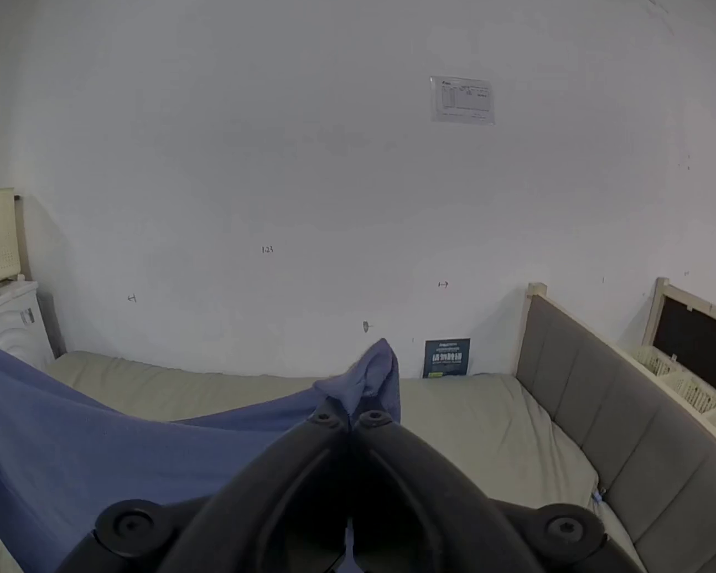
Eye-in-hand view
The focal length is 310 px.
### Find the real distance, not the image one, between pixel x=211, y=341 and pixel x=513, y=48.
160.6 cm

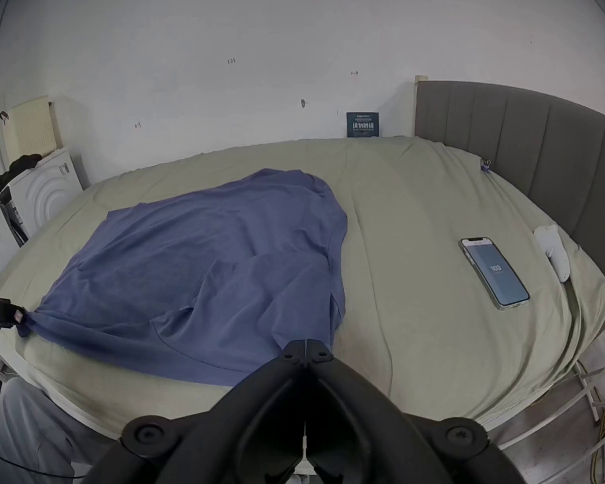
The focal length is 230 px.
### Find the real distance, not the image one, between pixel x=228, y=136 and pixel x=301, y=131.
39.6 cm

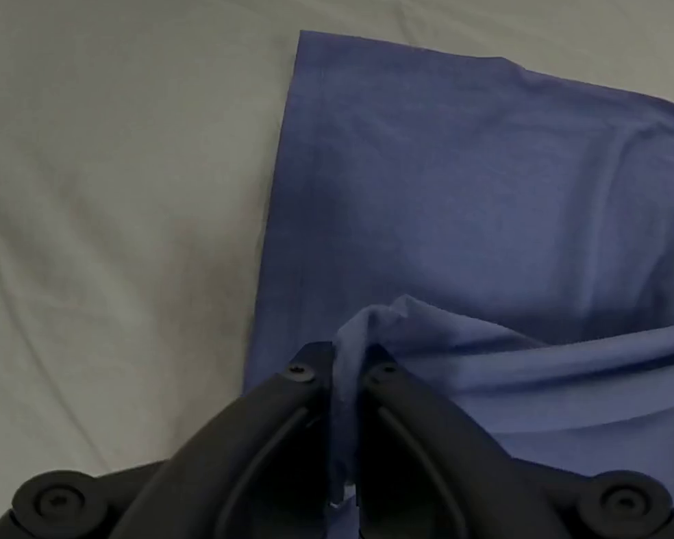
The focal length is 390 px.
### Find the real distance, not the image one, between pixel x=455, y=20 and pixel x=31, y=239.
32.7 cm

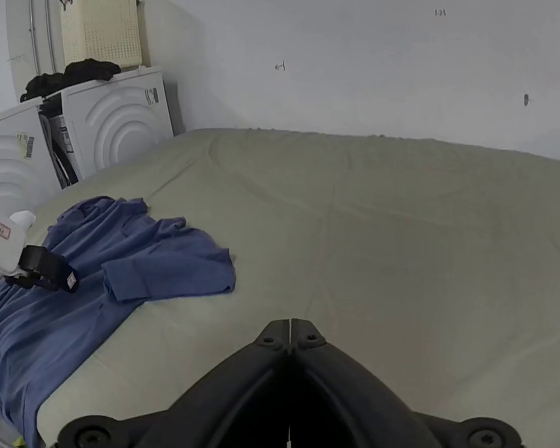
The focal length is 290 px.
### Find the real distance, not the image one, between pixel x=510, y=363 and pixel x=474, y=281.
13.2 cm

